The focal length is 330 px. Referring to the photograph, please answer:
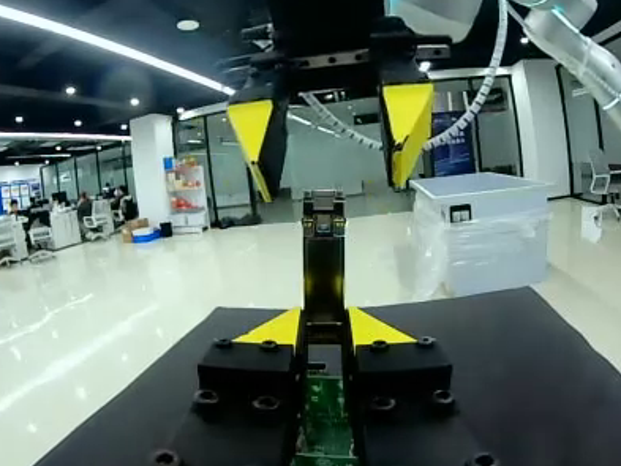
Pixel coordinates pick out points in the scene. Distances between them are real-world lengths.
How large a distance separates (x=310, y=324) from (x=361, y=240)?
13.949ft

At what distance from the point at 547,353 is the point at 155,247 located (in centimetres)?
561.6

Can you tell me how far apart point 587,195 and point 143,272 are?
6832 mm

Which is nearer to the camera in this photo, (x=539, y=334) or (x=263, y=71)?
(x=263, y=71)

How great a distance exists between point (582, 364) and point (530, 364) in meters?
0.080

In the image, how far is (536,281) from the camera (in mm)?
2146

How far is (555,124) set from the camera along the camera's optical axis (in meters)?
4.277

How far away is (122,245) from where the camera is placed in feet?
17.949

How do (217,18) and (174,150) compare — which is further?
(174,150)

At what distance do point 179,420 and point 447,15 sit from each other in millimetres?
560

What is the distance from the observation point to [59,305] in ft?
8.891

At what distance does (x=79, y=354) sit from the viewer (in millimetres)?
1897

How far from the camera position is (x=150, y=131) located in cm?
561.9

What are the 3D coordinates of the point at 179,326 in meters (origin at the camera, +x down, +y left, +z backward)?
(0.755, 1.028, -2.414)

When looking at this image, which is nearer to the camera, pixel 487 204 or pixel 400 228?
pixel 487 204

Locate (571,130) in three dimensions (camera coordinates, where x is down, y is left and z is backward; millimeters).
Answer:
(-1599, -4463, -4205)

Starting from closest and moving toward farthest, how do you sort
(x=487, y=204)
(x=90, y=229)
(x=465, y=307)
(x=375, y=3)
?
1. (x=375, y=3)
2. (x=465, y=307)
3. (x=487, y=204)
4. (x=90, y=229)

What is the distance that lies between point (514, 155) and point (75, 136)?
8.138 m

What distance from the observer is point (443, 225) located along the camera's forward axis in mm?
2221

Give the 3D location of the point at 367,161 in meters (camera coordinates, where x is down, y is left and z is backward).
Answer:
(-1.233, -0.989, -5.650)

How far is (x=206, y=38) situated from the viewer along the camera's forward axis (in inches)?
126.94

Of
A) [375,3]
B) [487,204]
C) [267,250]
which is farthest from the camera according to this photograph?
[267,250]

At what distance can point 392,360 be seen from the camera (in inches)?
3.04
